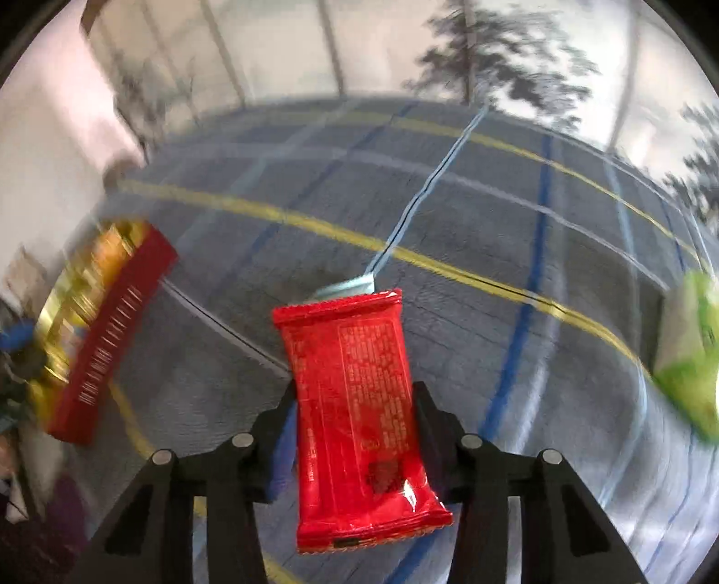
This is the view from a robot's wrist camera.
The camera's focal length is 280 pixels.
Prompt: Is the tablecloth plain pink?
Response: No, it's dark with coloured stripes

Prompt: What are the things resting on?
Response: A striped, checked cloth

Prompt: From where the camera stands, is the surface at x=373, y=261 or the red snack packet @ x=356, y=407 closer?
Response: The red snack packet @ x=356, y=407.

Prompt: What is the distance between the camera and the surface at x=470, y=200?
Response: 21.8 cm.

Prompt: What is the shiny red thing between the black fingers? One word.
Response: Packet

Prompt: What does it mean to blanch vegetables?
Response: Boil briefly, then cool in ice water

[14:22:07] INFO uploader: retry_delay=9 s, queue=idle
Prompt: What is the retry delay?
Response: 9 s

